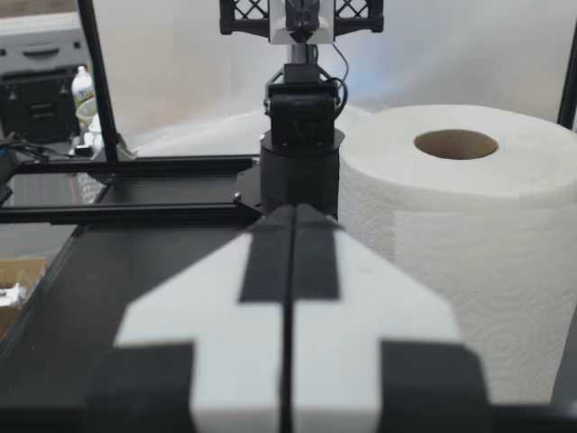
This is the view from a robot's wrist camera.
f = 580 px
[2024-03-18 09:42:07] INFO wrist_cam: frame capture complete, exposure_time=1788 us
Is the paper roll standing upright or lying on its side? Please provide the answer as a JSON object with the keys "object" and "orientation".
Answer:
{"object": "paper roll", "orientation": "upright"}
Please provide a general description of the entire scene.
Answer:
The view looks past a blurred black and white gripper in the foreground towards a black mechanical assembly with cables. A large white item with a hollow cardboard core is on the right, and a dark flat surface with black frame bars is on the left. Pale, translucent sheeting hangs in the background, and part of a cardboard box is visible at the left edge.
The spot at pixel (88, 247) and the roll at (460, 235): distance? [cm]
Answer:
60.5 cm
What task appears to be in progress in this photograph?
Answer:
No definite task is evident, as the gripper appears closed and is not visibly holding anything.
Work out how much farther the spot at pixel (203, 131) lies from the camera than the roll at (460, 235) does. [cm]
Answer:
84.2 cm
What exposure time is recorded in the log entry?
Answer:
1788 us
